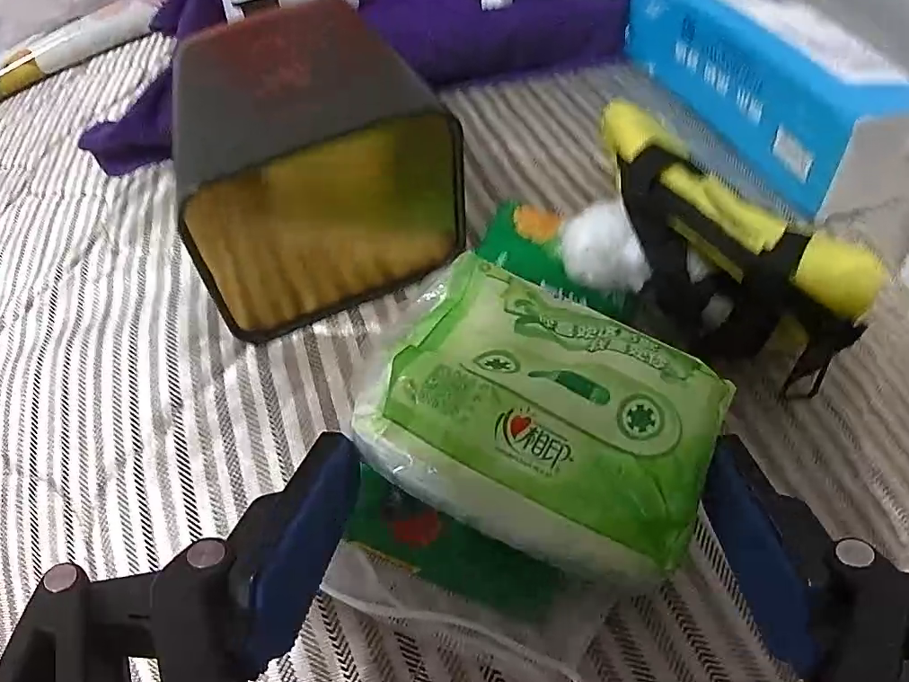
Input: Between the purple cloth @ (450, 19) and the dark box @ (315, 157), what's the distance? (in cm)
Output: About 14.7 cm.
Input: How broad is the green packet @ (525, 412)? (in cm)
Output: Around 6.9 cm across.
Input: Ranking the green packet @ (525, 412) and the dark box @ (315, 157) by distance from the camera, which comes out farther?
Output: The dark box is deeper.
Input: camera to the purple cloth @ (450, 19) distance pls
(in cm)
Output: 23.7 cm.
